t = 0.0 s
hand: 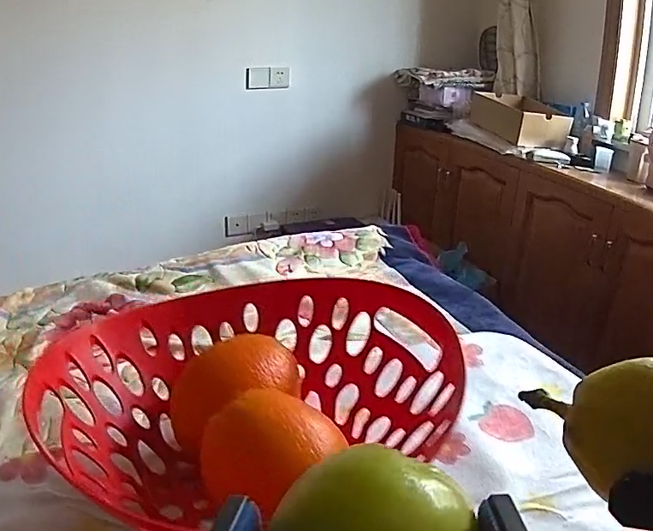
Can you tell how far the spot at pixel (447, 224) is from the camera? about 2.06 m
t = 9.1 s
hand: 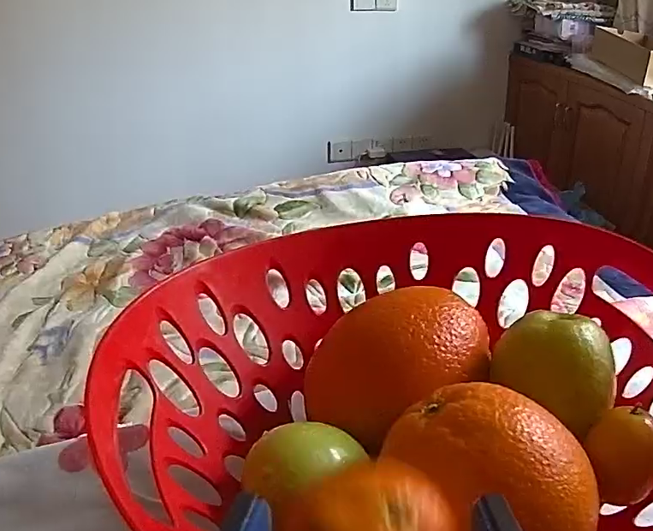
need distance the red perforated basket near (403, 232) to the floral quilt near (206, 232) about 0.83 m
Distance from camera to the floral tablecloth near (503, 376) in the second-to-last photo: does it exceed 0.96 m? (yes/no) no
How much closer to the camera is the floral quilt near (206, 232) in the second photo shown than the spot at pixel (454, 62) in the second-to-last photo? 1.21 m
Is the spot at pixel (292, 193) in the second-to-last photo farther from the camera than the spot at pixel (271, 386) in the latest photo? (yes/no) yes
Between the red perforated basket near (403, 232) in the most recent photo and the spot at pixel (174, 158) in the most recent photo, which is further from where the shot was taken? the spot at pixel (174, 158) in the most recent photo
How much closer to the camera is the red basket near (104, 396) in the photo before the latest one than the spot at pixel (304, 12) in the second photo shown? 1.43 m
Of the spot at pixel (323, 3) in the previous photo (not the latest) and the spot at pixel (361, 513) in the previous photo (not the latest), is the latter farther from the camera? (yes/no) no
